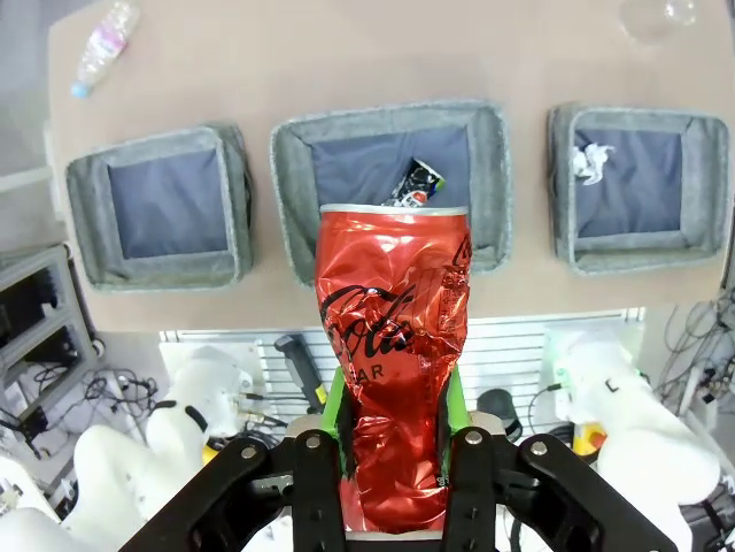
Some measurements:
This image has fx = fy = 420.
> quick q: point x=172, y=528 under 13 cm from the cam?
Yes.
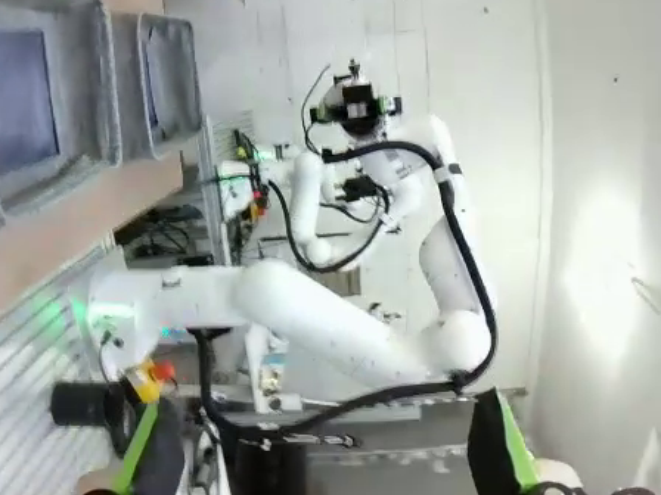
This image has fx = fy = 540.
> quick q: point x=618, y=411 under 600 cm from the cam?
Yes.
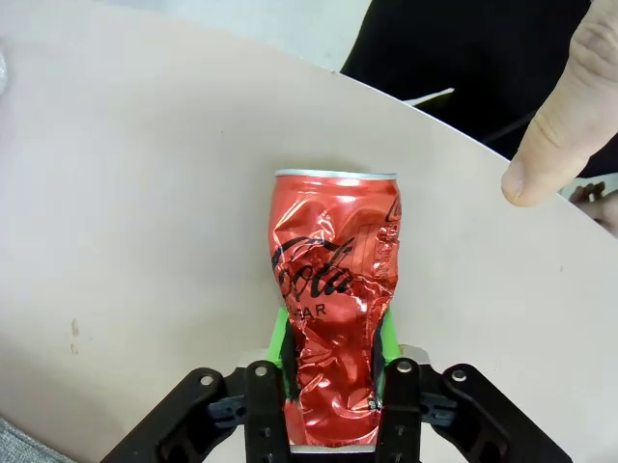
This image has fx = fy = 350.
> quick q: point x=163, y=404 under 17 cm from the cam?
Yes.
